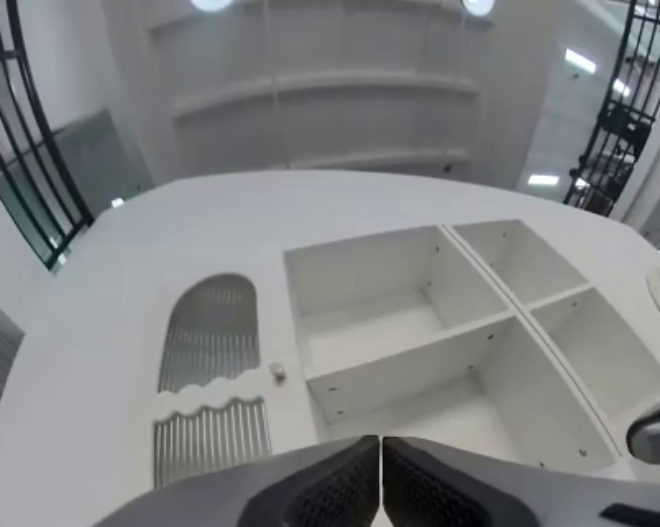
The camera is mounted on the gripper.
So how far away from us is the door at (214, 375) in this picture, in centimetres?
34.7 cm.

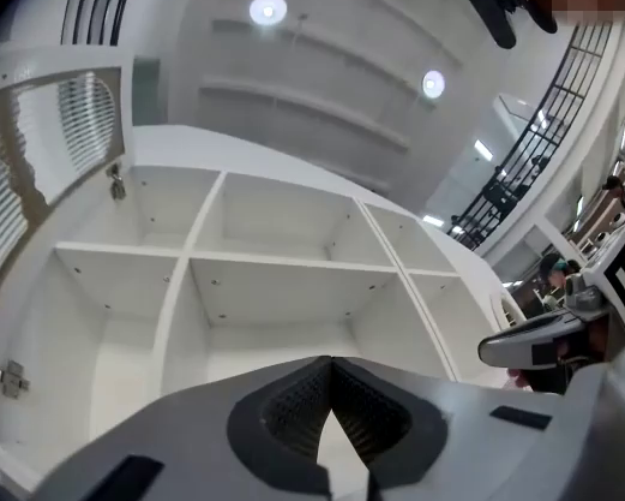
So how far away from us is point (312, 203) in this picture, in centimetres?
57.3 cm.

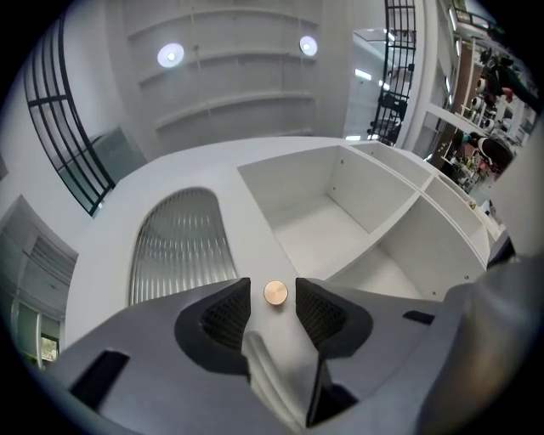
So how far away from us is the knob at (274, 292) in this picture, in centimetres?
9.9 cm.

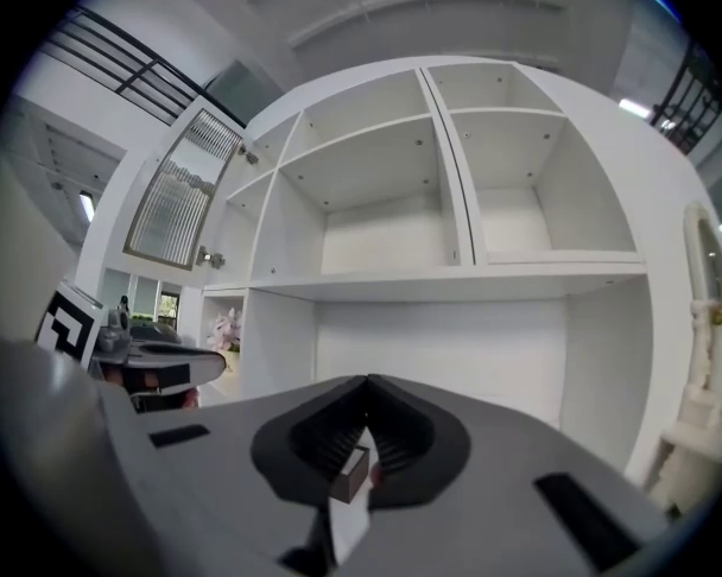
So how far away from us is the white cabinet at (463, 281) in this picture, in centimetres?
20.4 cm.

